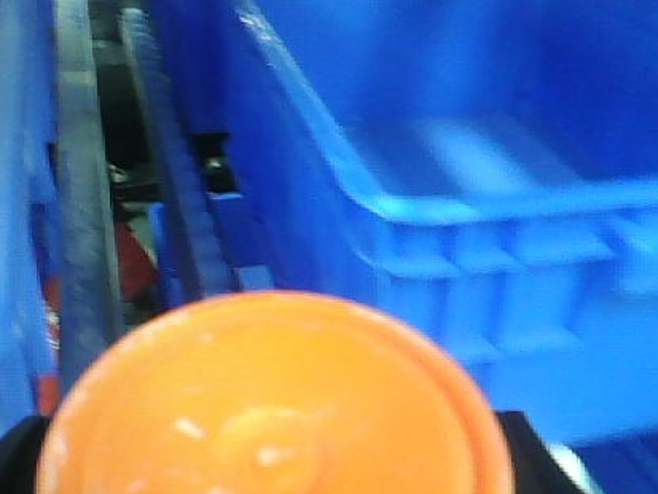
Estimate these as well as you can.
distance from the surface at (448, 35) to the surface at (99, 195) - 342 mm.
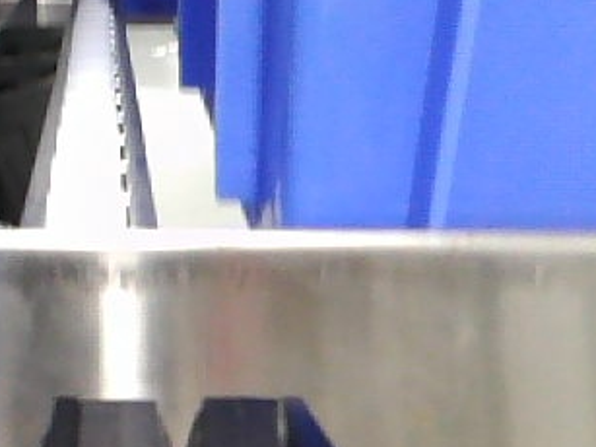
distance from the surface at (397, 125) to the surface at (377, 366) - 52 mm.
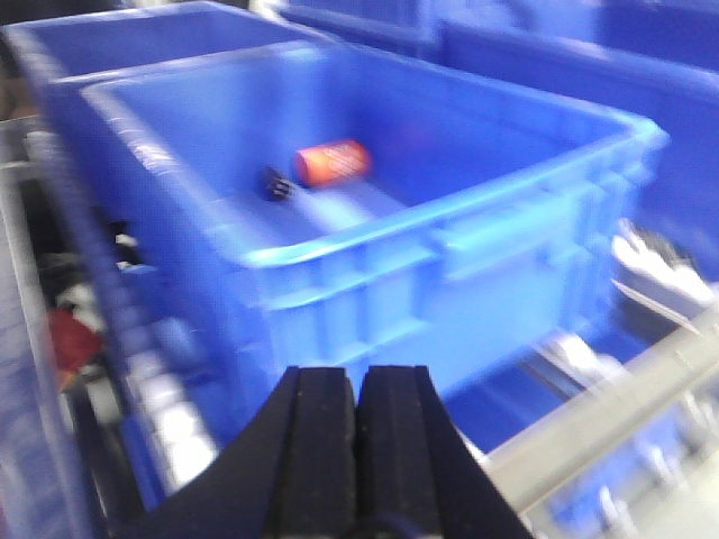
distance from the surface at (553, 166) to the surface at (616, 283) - 174 mm.
